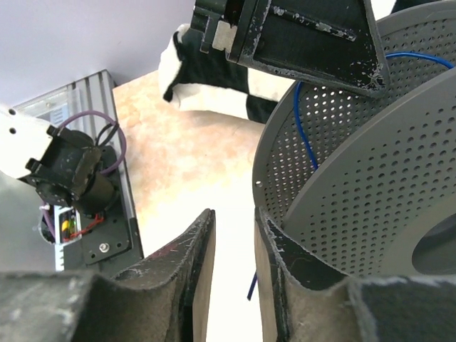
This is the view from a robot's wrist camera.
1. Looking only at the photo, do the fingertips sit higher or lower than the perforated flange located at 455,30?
lower
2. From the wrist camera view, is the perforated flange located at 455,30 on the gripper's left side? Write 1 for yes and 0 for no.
0
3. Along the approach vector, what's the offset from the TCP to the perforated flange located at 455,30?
7 cm
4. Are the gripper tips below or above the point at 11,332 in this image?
above
